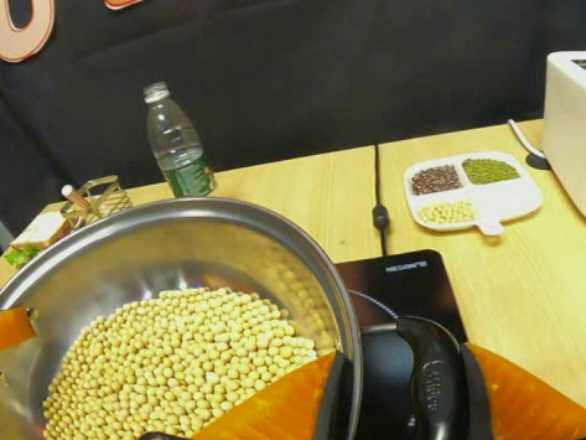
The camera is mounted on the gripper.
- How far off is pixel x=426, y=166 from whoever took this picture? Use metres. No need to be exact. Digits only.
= 0.52
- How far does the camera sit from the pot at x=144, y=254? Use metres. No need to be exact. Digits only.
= 0.28
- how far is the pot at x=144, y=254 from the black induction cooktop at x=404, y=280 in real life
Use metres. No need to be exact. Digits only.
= 0.21
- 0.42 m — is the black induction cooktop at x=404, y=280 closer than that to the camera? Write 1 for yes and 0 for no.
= 1
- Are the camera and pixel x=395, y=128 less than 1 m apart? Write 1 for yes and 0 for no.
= 1
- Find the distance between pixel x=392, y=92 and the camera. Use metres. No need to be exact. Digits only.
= 0.65
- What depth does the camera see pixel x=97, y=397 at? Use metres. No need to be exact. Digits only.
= 0.22
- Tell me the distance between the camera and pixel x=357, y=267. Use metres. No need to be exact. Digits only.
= 0.35
